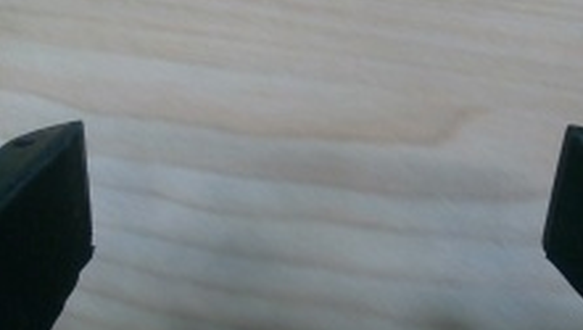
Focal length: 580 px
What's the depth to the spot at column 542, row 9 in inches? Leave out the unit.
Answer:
7
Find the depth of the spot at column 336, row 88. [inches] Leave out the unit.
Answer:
6
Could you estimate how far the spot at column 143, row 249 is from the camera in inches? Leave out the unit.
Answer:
5
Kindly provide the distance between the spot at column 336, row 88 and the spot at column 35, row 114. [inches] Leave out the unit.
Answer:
3
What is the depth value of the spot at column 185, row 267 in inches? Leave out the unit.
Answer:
5
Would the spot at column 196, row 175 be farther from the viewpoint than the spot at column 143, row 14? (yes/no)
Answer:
no
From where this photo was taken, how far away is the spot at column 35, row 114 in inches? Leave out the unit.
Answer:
6
